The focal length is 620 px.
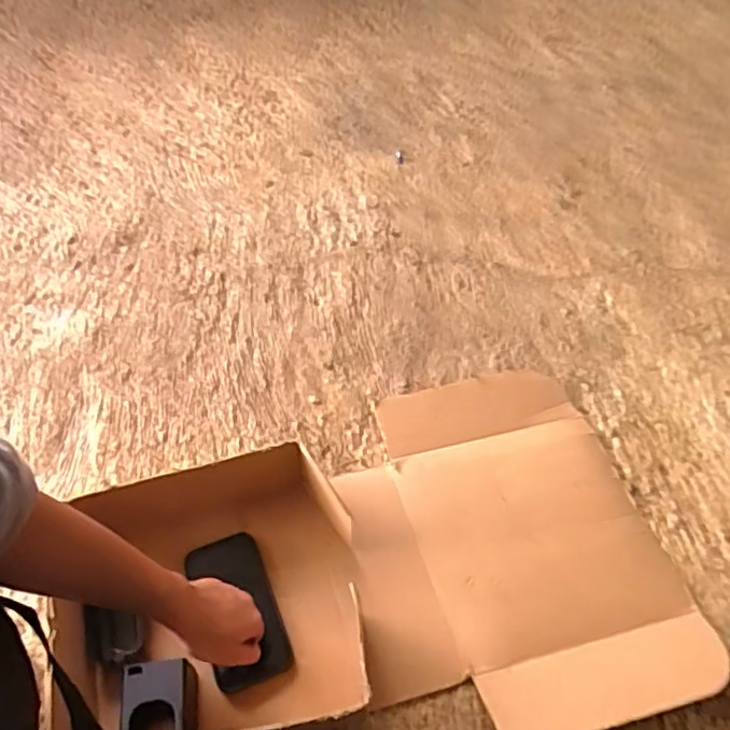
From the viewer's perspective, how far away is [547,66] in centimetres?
119.7

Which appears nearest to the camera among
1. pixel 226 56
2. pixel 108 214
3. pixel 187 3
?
pixel 108 214

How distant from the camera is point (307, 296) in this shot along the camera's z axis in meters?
0.90

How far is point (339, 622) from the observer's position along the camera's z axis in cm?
60.6

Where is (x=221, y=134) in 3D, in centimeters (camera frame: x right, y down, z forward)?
(-26.7, -42.1, 115.6)

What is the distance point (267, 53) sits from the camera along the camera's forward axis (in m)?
1.46

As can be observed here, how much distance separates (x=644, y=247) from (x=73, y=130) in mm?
1034

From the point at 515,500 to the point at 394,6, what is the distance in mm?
1286

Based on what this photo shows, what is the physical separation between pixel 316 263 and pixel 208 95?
21.49 inches

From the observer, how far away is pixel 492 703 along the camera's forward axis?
561 millimetres

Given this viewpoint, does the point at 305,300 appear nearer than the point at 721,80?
Yes

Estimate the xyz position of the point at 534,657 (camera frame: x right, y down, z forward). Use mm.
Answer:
(161, 281, 594)

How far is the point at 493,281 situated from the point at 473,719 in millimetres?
568

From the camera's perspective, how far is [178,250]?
957mm

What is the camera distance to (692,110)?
1128 millimetres

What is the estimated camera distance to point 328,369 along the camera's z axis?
0.82 meters

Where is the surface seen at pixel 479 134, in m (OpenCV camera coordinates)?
(0.195, -0.399, 1.123)

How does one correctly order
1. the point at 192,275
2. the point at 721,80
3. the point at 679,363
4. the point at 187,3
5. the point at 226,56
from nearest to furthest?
1. the point at 679,363
2. the point at 192,275
3. the point at 721,80
4. the point at 226,56
5. the point at 187,3

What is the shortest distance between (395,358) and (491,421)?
6.04 inches

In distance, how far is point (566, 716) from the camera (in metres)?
0.54

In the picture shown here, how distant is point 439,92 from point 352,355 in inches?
24.54

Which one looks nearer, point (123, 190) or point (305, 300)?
point (305, 300)
